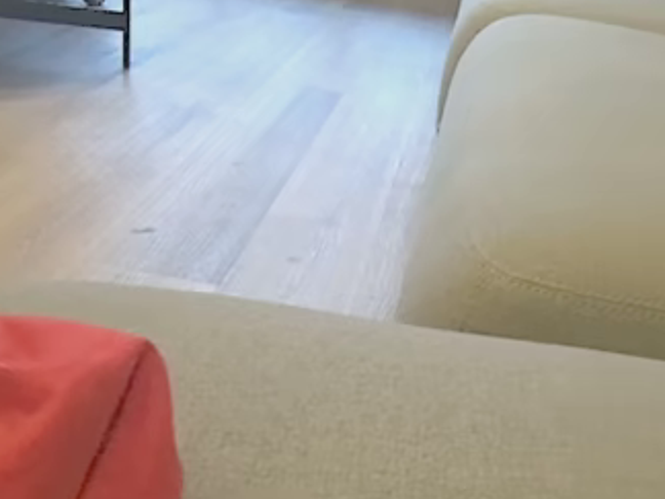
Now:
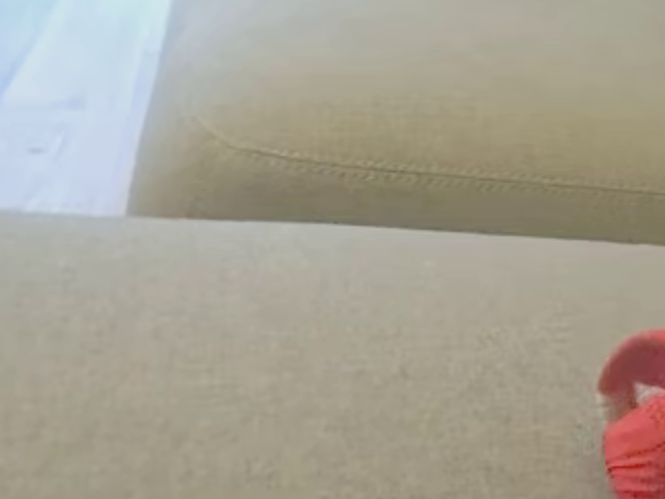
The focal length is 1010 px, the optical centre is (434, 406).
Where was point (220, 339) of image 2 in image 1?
[526, 440]
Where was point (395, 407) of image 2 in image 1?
out of view
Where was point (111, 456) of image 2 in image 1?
out of view
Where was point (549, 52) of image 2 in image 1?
out of view
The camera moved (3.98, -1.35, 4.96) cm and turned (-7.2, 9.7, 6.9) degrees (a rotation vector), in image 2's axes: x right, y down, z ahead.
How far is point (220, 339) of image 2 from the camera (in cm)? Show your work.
Match in image 1: (526, 440)
Lens distortion: small
Corrected for the turn = (526, 440) rotated by (7.2, -9.7, -6.9) degrees = (351, 312)
Shift in x = 351 - 220 = 131 px
Pixels from centre = 351 - 434 = -83 px
Depth = (focal length * move right - pixels from centre * move ahead) / shift = (1010 * 3.98 - (-83) * 4.96) / 131 = (4019.8 - (-411.68)) / 131 = 4431.48 / 131 = 33.8 cm
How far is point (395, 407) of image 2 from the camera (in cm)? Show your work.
Match in image 1: out of view, so can't triangulate
Depth: about 31.7 cm
